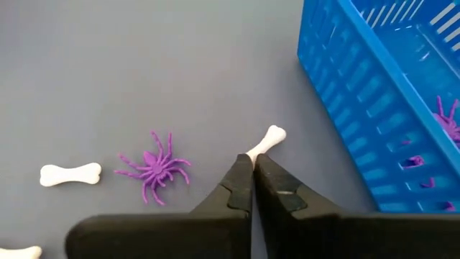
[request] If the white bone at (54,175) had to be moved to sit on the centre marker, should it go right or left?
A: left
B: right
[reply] B: right
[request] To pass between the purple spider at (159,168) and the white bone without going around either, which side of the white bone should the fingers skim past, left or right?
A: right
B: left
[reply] A: right
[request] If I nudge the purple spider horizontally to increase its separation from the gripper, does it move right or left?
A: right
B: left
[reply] B: left
